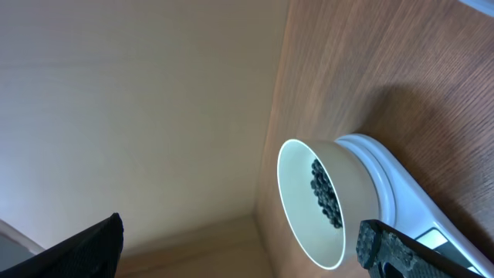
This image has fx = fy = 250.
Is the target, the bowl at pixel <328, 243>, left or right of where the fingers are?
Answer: right
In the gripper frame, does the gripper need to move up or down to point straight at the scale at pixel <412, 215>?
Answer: down
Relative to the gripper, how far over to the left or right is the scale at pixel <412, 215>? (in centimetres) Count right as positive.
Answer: 17.8
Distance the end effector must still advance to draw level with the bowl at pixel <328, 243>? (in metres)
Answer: 0.187
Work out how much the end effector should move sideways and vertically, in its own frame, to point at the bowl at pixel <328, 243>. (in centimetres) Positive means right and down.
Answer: [11.7, 20.9]
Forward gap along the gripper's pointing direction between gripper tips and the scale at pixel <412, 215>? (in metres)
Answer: 0.136
